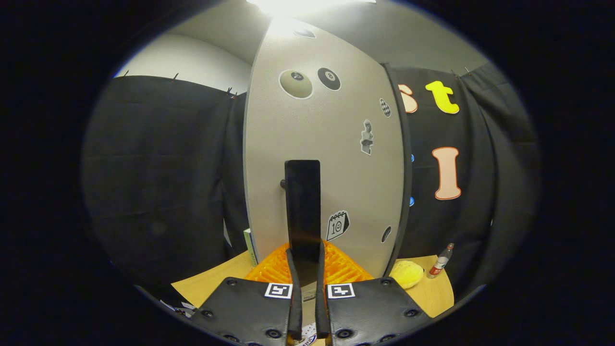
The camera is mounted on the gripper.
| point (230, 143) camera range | 0.858m |
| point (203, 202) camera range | 0.806m |
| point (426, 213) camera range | 0.618m |
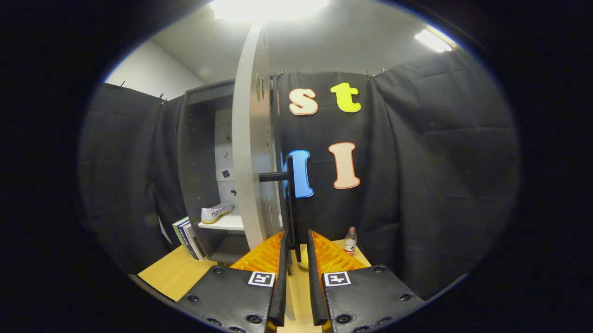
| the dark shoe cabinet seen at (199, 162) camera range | 0.577m |
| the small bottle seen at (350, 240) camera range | 0.692m |
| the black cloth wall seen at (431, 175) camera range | 0.638m |
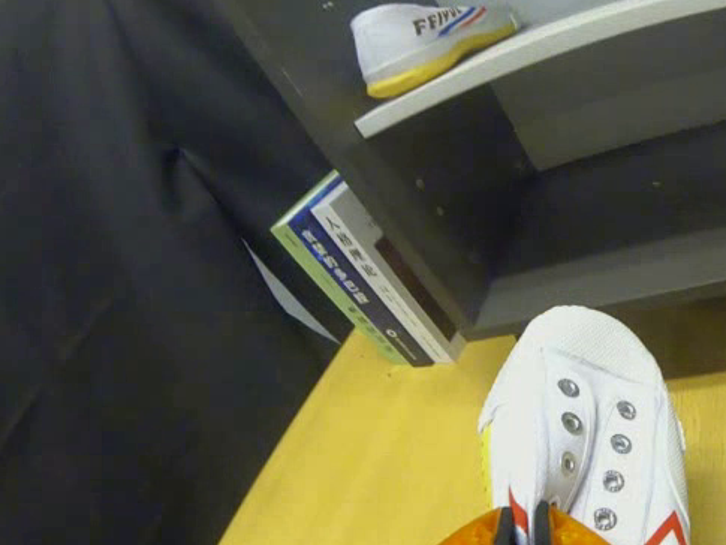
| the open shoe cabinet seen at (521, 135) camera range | 0.590m |
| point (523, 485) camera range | 0.122m |
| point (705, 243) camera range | 0.297m |
